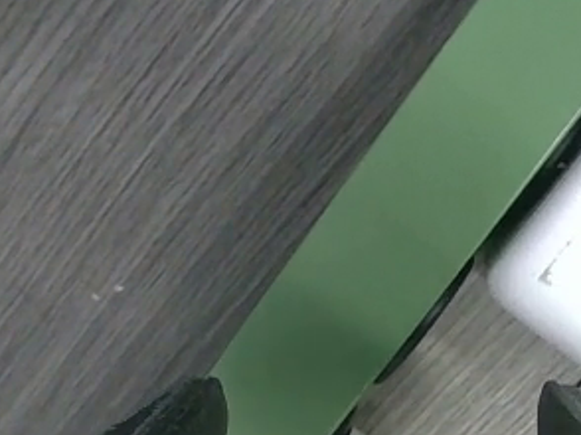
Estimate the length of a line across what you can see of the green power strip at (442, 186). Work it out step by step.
Physical span ≈ 2.8 cm
Endpoints: (378, 136), (495, 227)
Span in the image = sqrt((495 - 378)^2 + (227 - 136)^2) = 148 px
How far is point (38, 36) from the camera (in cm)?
18.1
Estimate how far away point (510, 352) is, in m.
0.209
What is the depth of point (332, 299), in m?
0.153
